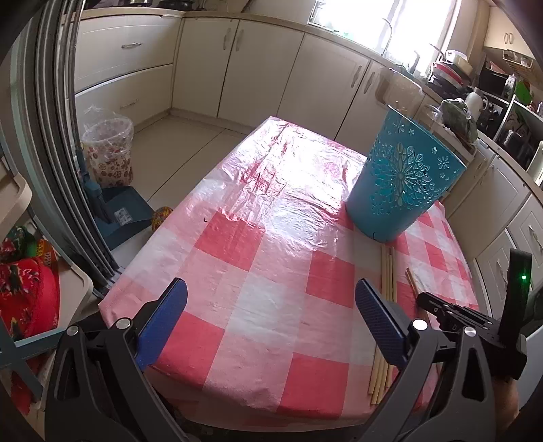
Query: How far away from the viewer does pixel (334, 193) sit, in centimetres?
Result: 31.0 centimetres, roughly.
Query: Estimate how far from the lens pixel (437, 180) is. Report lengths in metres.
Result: Estimated at 0.173 metres.
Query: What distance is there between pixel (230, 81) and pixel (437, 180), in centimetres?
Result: Roughly 121.8 centimetres.
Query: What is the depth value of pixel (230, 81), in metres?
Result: About 1.016 metres.
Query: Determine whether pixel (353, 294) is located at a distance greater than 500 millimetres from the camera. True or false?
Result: false
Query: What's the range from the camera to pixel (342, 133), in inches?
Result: Pixel (342, 133) sits about 43.3 inches away.
